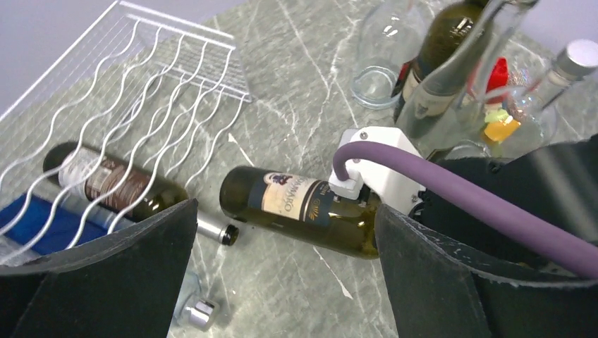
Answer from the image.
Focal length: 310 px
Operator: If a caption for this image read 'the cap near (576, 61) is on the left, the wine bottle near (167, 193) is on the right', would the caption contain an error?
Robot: yes
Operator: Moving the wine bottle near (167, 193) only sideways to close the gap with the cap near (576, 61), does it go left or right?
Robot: right
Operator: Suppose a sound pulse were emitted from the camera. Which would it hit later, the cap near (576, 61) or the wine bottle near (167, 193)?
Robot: the wine bottle
